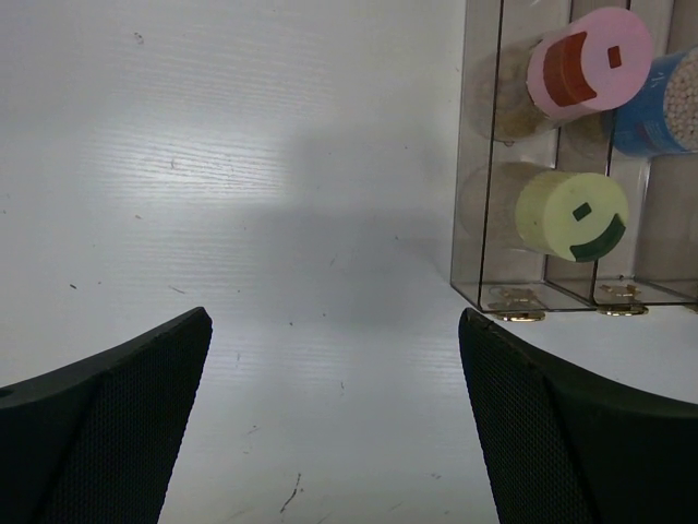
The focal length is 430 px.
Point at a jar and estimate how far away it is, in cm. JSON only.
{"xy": [570, 73], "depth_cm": 20.4}
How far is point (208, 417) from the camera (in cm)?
33.4
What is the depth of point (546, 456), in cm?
8.0
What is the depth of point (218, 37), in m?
0.279
